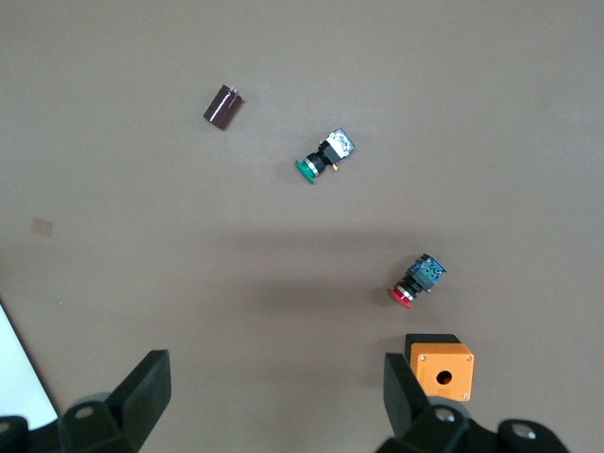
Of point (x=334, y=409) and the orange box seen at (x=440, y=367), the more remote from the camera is point (x=334, y=409).
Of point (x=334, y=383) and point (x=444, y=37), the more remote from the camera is point (x=334, y=383).
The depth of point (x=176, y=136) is 20.0 inches.
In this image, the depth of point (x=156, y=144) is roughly 20.1 inches.
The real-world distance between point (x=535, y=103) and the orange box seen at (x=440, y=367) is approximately 15.3 inches.
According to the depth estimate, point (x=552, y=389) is 22.4 inches from the camera.
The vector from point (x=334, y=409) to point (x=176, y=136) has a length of 18.8 inches.
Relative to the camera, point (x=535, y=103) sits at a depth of 19.8 inches.
